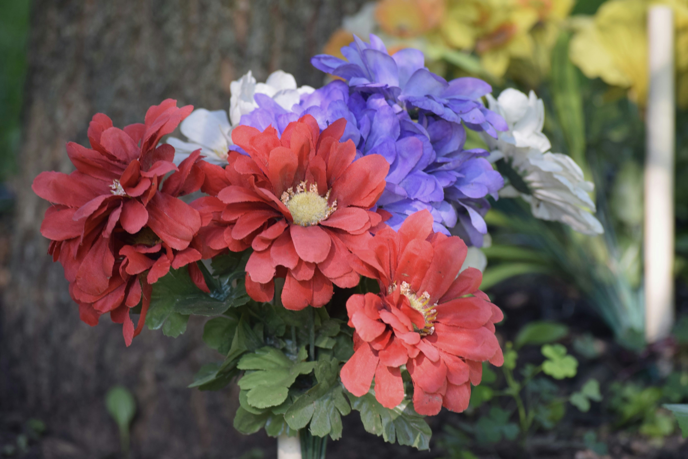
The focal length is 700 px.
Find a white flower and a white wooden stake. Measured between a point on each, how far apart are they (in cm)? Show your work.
White flower: pixel (240, 104), depth ≈ 32.2 cm
White wooden stake: pixel (658, 177), depth ≈ 57.2 cm
Difference in the image plane ≈ 30.5 cm
Depth difference = 57.2 - 32.2 = 25.0 cm
Total distance = √(difference in the image plane² + depth difference²) = √(30.5² + 25.0²) = 39.4 cm
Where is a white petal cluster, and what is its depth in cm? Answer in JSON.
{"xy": [541, 164], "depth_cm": 32.2}
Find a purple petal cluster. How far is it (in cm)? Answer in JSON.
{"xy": [406, 132], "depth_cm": 30.8}
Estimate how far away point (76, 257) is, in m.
0.280
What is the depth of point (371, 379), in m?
0.272
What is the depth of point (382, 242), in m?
0.275
